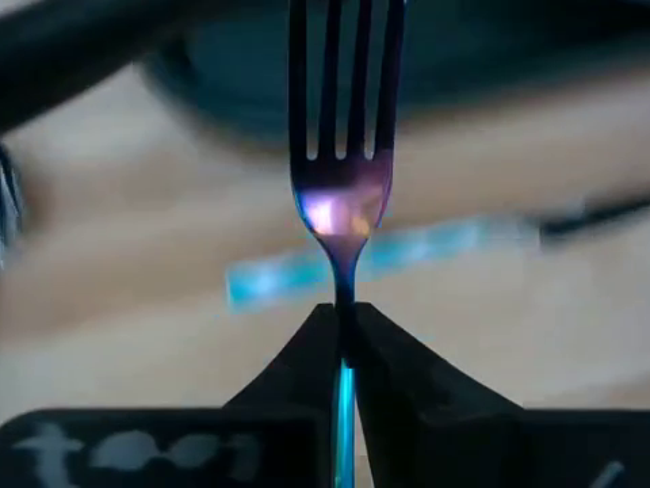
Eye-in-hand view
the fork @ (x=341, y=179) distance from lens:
0.109 metres
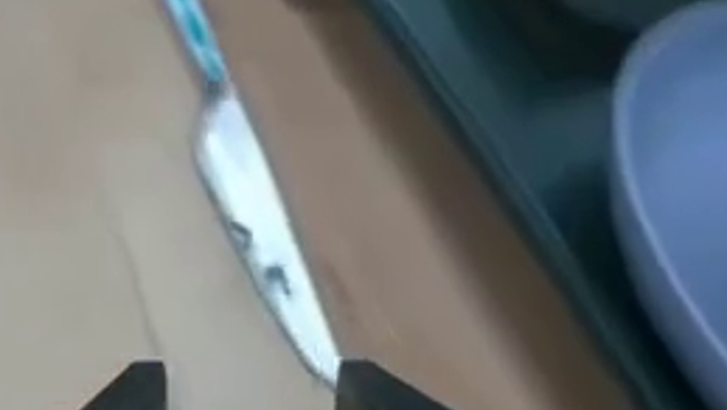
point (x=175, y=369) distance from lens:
0.209 metres
